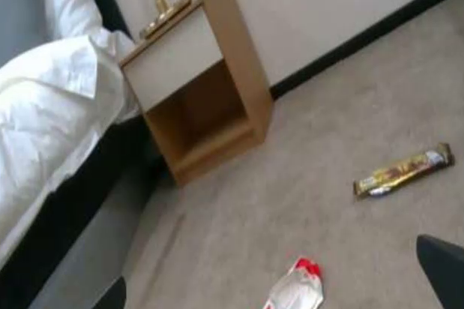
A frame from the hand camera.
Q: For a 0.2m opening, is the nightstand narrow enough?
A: no
